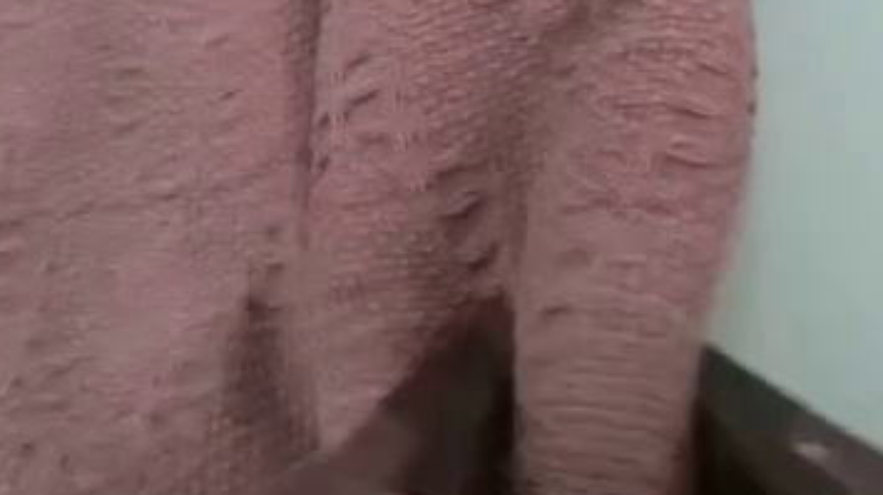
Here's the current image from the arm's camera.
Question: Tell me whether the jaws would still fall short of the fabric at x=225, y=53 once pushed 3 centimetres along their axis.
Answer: yes

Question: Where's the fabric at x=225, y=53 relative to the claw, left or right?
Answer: left

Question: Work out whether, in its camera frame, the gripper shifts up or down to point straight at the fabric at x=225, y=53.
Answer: up

